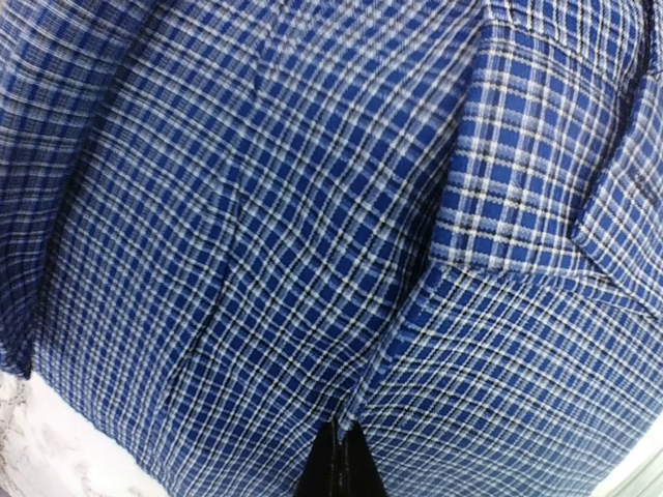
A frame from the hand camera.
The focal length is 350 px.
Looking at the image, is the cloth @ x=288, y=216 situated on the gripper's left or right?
left

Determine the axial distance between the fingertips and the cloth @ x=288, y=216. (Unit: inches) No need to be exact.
1

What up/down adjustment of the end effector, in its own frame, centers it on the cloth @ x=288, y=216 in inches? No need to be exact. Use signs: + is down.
-2

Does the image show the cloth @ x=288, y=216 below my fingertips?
no

